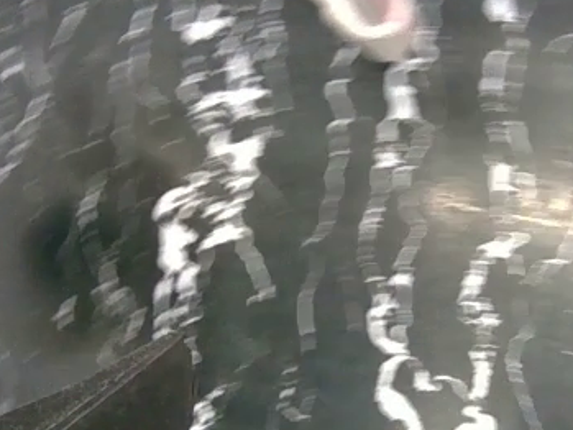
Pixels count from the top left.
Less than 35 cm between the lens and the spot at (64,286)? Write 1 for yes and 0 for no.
0
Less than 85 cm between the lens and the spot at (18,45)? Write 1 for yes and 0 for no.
1
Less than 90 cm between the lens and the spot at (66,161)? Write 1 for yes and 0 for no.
1
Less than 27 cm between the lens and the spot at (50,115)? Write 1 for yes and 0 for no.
0
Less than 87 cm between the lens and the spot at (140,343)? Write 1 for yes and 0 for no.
1
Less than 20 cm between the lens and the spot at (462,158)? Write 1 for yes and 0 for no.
0
